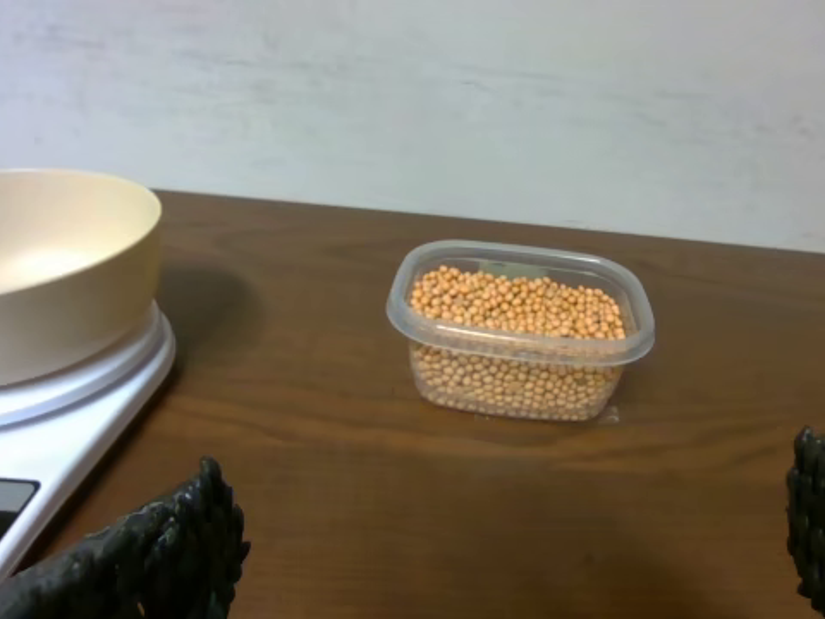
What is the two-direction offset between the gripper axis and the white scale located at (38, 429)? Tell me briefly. Go 9.0 inches to the left and 3.9 inches down.
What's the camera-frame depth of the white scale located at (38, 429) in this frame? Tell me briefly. Maybe 10.8 inches.
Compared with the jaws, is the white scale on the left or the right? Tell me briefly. That's left.
